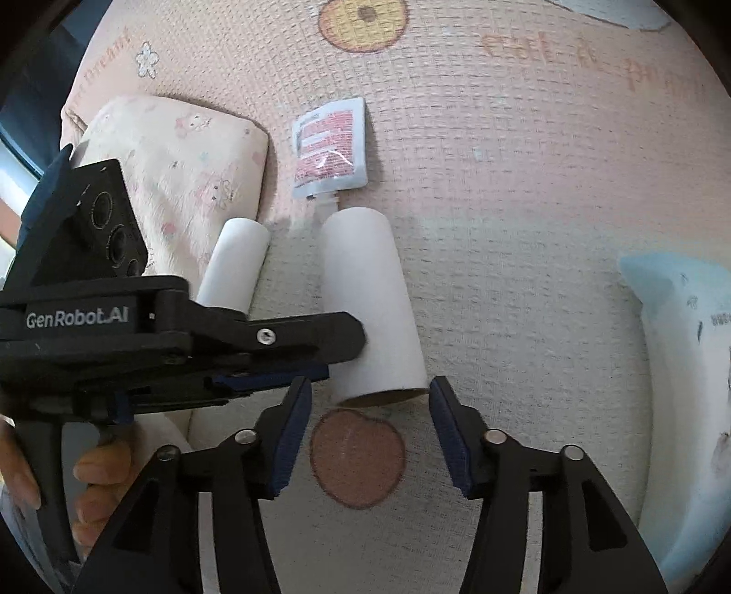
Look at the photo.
depth of the spot at pixel (537, 234)
Give it in m. Roughly is fine. 0.13 meters
distance from camera to the spot at pixel (313, 98)? Give it in m. Roughly is fine. 0.17 meters
What depth does the camera see the spot at pixel (253, 174) at? Give it in m. Roughly is fine. 0.22 meters
distance from camera to the spot at pixel (550, 450)? Give it in m. Roughly is fine. 0.09 meters
is the spot at pixel (437, 495) closer than 0.2 meters to the camera yes
Could you estimate how far the spot at pixel (426, 167) is from the camera? Give it in m. Roughly is fine. 0.16 meters
